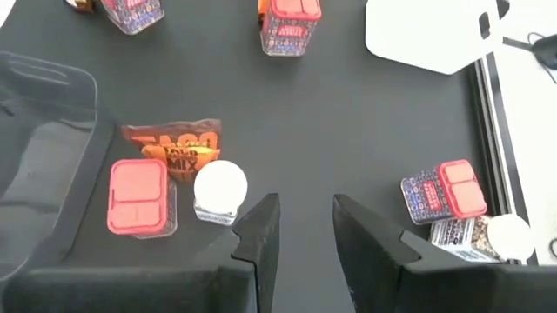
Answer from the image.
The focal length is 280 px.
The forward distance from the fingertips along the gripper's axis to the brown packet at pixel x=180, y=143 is 14.5 centimeters.
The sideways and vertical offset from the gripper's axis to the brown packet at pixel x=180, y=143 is 9.9 centimeters to the left and 2.1 centimeters down.
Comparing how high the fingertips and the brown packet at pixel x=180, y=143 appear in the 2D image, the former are lower.
